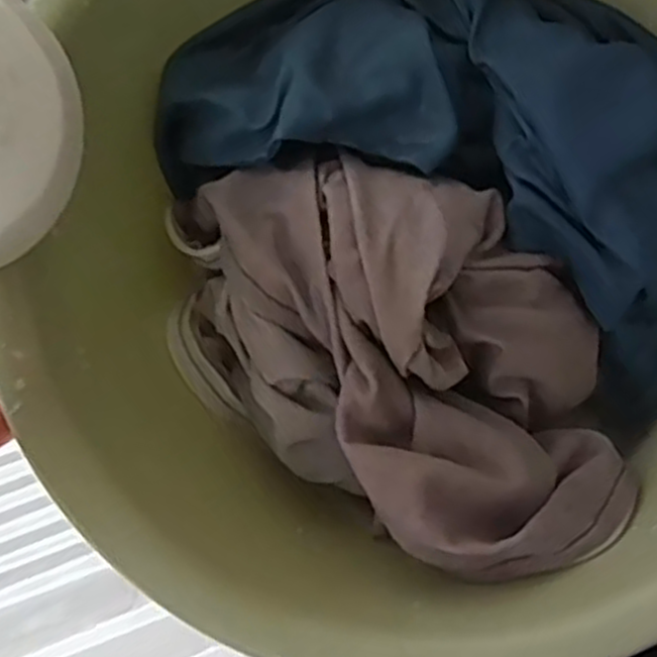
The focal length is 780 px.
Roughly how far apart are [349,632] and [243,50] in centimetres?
26.0

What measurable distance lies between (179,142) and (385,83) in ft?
0.336

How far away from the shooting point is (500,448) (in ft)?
0.996

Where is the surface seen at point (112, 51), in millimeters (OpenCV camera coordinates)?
(-91, -121, 353)

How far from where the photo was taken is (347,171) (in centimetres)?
33.0

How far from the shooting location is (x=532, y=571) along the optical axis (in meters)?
0.299

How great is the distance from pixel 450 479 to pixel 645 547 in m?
0.079

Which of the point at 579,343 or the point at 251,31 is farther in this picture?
the point at 251,31

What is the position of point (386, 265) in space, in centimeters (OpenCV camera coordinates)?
(2.3, -2.5, 30.1)

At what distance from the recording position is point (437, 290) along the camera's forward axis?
0.974 ft

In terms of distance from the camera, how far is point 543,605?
0.285 m

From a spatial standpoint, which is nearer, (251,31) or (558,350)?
(558,350)

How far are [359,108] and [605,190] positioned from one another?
0.113 meters

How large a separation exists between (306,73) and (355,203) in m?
0.062

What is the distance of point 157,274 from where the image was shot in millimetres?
390

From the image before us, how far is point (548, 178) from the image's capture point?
0.330 m

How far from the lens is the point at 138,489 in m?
0.305

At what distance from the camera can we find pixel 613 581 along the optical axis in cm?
27.9

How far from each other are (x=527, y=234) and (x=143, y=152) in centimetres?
18.5

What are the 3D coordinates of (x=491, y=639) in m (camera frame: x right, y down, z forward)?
(0.060, 0.111, 0.279)
